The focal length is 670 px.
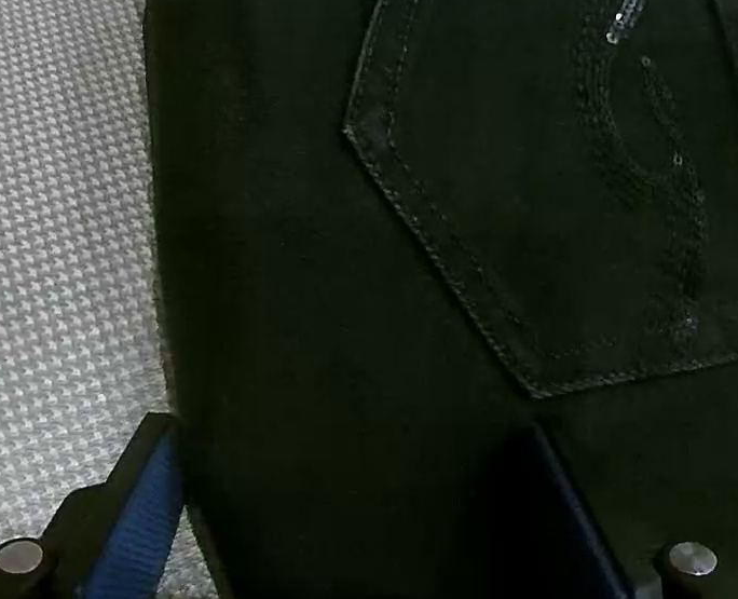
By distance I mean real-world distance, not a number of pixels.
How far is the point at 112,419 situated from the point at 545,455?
8.4 centimetres

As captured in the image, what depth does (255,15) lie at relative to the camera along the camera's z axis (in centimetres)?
12.4

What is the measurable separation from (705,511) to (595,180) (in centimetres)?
7.6

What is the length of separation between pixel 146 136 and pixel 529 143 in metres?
0.090

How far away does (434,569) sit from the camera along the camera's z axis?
11.0cm

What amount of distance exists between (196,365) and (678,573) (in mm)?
83

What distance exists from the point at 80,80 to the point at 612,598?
0.529ft

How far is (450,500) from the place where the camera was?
0.373 ft

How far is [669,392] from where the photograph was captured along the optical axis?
132 mm

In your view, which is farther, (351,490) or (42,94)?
(42,94)

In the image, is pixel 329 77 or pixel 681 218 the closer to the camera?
pixel 329 77

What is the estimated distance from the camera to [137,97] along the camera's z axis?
0.156 meters

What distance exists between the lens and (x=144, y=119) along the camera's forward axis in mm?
155

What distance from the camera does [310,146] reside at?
121 mm

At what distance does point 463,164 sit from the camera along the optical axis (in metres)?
0.129

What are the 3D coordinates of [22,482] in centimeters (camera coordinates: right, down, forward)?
(-6.8, 3.8, 11.6)

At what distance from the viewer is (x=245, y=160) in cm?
11.8

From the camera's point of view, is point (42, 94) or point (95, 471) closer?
point (95, 471)

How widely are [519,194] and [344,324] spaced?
46 mm

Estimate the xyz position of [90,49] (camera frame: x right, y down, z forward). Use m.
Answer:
(-0.074, -0.066, 0.158)

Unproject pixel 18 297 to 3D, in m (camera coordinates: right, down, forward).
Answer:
(-0.075, 0.001, 0.130)
